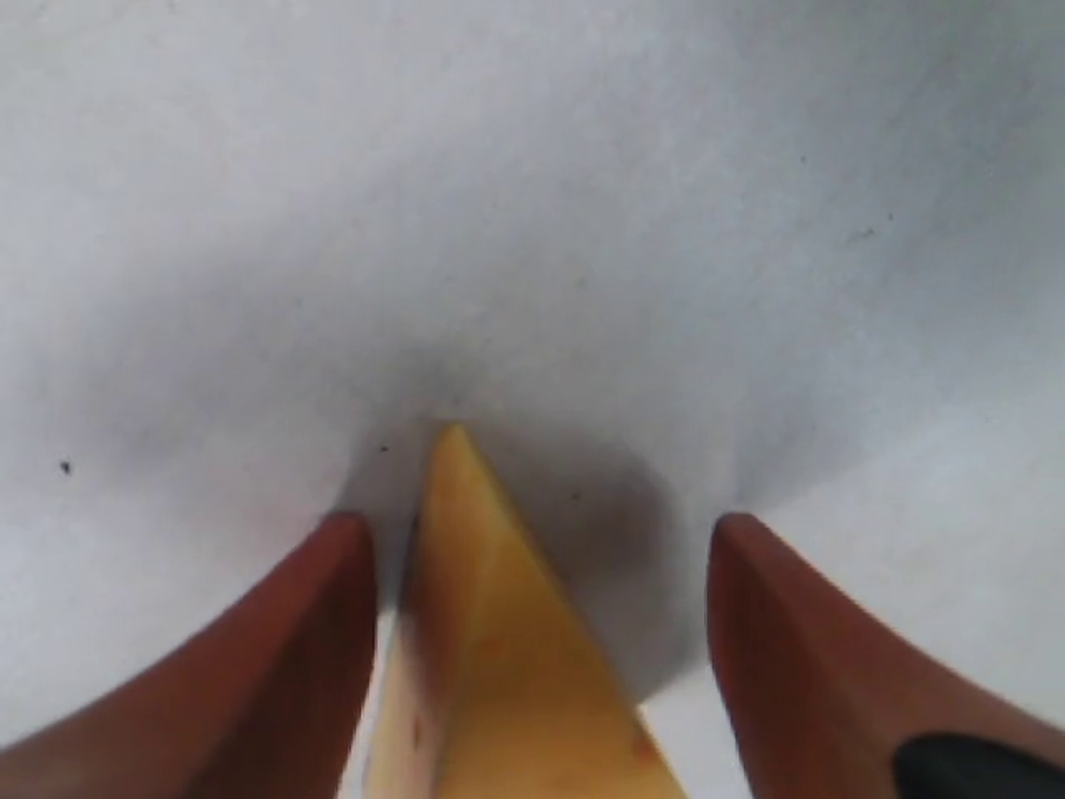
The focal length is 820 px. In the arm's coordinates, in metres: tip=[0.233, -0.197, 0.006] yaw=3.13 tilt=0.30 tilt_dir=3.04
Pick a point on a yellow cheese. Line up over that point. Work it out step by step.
Yellow cheese: pixel (505, 706)
Where the gripper would land: (540, 580)
Error right in the picture: about -0.012 m
Error up in the picture: about 0.002 m
Picture right, in the arm's axes = (cos(yaw), sin(yaw)) = (cos(3.13), sin(3.13)) = (-1.000, 0.012)
Picture up, in the arm's axes = (-sin(yaw), cos(yaw)) = (-0.012, -1.000)
Move = error right * picture right + error up * picture up = -0.012 * (-1.000, 0.012) + 0.002 * (-0.012, -1.000) = (0.012, -0.002) m
Goal = tip + move = (0.233, -0.197) + (0.012, -0.002) = (0.245, -0.199) m
Length of the move = sqrt(0.012^2 + (-0.002)^2) = 0.012 m
Lined up before the move (within 0.02 m)? 0.012 < 0.02, so yes
